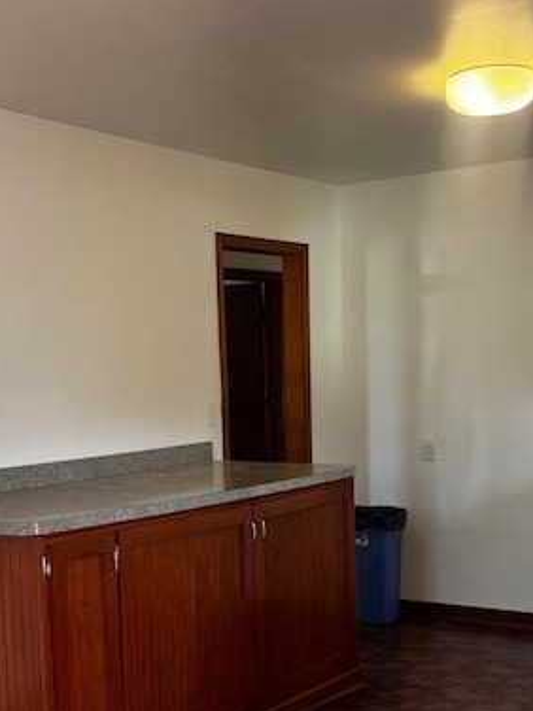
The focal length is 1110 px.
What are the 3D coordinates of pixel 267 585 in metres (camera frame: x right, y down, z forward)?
(0.00, 0.87, 4.11)

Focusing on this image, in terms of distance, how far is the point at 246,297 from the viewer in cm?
687

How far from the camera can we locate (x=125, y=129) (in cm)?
462

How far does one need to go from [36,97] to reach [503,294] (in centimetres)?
275

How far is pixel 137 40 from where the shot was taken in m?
3.40

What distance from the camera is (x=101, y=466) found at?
4.51 m

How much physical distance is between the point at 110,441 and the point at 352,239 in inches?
88.2

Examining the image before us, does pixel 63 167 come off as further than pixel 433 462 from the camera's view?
No

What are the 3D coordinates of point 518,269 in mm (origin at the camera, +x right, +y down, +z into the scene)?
(1262, -417, 5744)

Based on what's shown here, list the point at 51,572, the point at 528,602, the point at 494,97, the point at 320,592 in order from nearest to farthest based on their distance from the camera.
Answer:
1. the point at 51,572
2. the point at 494,97
3. the point at 320,592
4. the point at 528,602

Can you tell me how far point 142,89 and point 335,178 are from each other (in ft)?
7.29

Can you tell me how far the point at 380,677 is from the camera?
4.78 meters

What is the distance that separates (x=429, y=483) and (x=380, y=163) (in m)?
1.70

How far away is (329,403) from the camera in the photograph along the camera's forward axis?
6.24 m

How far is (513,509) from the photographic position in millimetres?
5725

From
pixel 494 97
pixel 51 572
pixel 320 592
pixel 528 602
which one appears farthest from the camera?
pixel 528 602

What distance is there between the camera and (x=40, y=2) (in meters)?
3.02

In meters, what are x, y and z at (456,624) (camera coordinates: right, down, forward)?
(1.00, 1.42, 5.77)

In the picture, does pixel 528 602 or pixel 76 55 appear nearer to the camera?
pixel 76 55

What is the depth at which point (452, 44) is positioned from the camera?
357 centimetres

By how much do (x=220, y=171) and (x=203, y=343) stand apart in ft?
2.72

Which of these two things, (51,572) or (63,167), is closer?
(51,572)

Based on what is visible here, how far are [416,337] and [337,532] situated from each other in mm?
1771
